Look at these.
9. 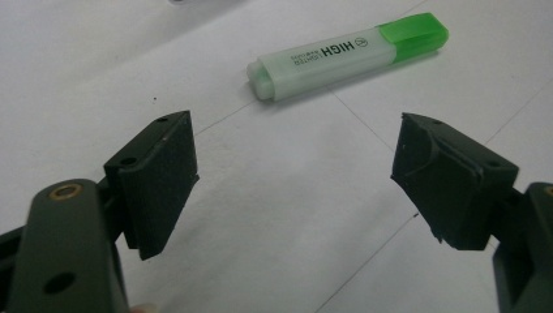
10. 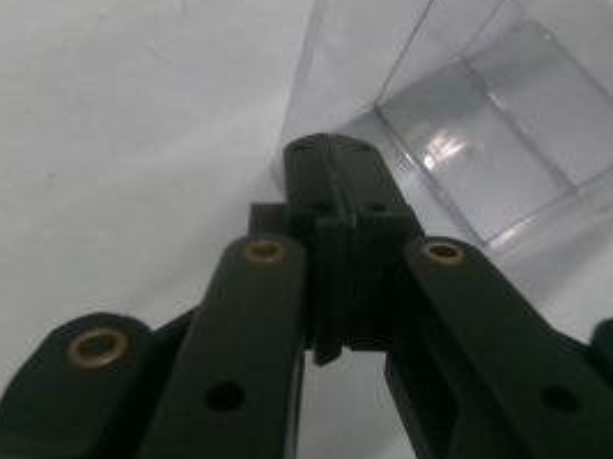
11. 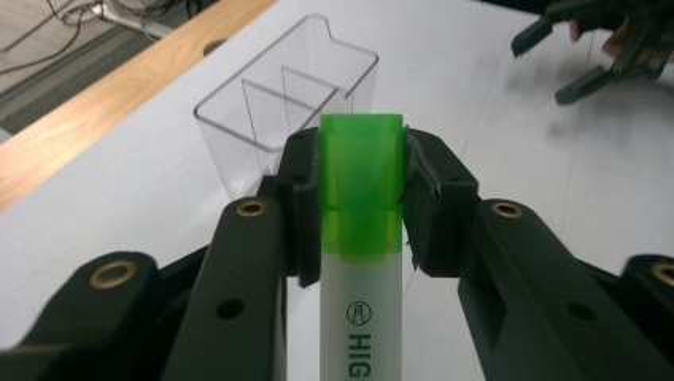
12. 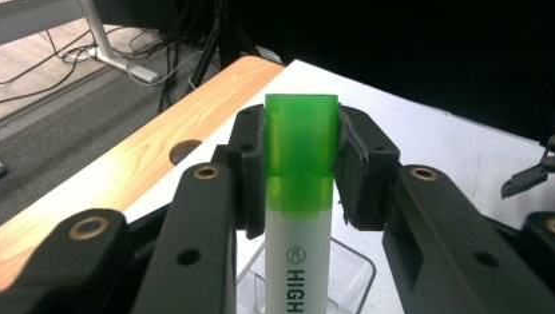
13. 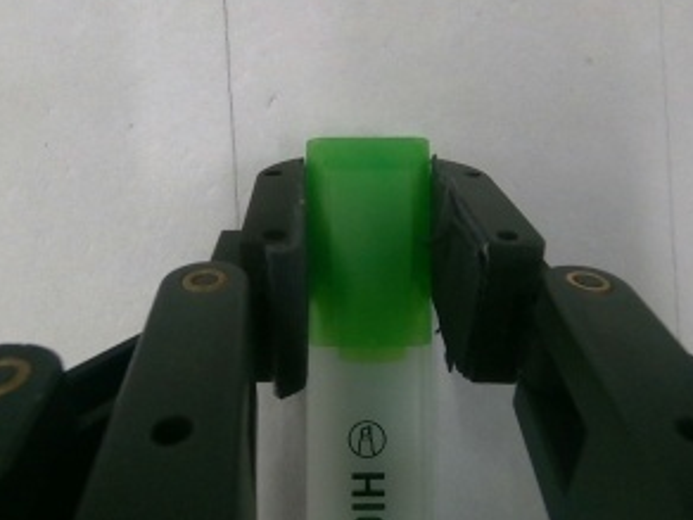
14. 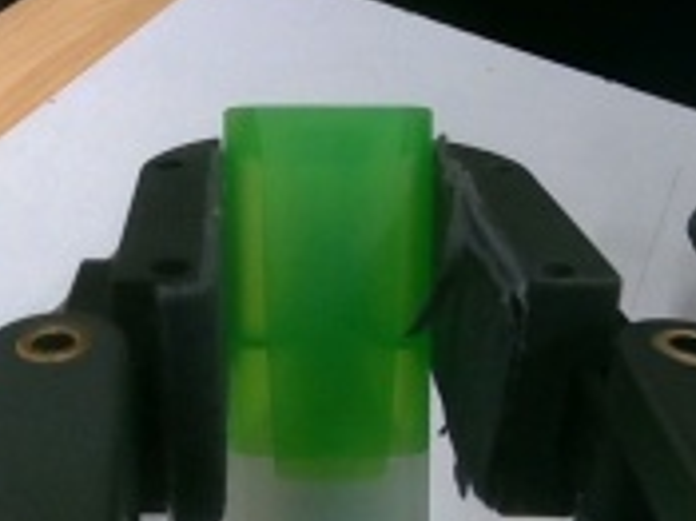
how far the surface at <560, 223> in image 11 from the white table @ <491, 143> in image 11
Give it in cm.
About 9.2 cm.
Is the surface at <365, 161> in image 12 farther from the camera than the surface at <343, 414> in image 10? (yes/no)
No.
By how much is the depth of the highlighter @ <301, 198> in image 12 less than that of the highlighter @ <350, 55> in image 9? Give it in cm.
4.8 cm.
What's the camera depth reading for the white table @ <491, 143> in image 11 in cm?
About 32.4 cm.
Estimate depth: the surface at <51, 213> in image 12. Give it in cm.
About 29.5 cm.
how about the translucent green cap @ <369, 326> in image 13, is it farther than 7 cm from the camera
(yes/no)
Yes.
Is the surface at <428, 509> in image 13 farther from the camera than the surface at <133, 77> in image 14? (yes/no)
No.
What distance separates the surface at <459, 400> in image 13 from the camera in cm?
About 11.1 cm.
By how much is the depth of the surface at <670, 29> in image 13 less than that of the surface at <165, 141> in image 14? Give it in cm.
31.7 cm.
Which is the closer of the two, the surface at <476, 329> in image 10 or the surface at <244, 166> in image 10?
The surface at <476, 329> in image 10.
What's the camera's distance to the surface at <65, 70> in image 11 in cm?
About 131.1 cm.
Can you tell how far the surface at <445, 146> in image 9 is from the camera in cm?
About 8.1 cm.
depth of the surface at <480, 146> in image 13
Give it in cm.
About 11.0 cm.
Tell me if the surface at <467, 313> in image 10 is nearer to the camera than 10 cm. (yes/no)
Yes.
